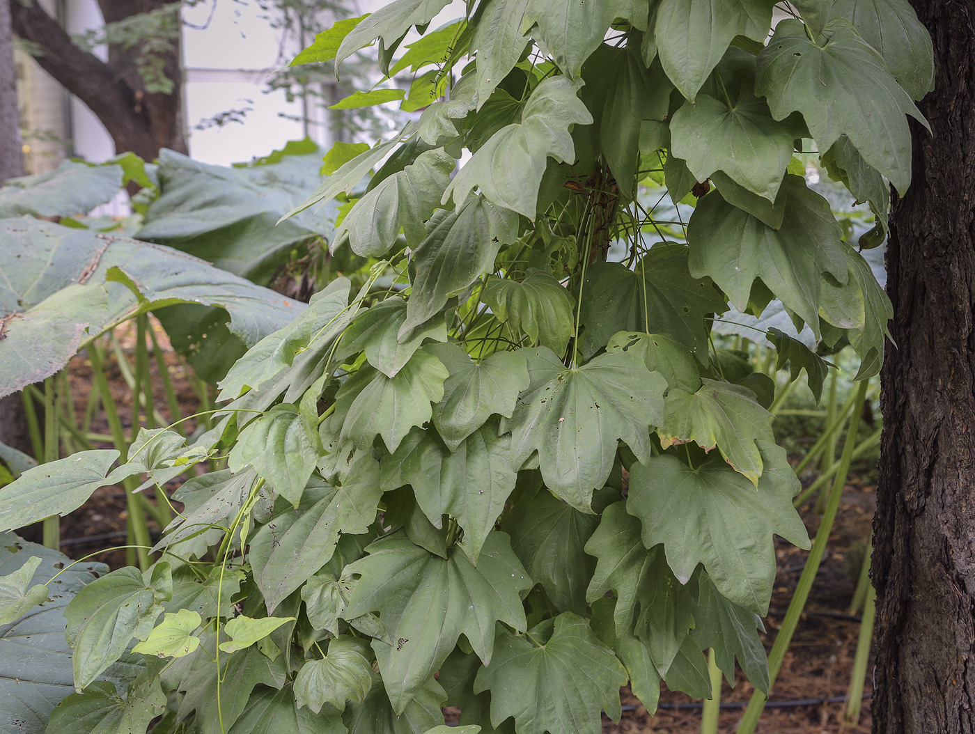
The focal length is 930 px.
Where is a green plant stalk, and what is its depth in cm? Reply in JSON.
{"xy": [124, 453], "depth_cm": 192.8}
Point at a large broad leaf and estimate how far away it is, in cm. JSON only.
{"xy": [237, 211], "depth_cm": 202.2}
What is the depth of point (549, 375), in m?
1.035
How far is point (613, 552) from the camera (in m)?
1.044
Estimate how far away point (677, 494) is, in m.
1.025
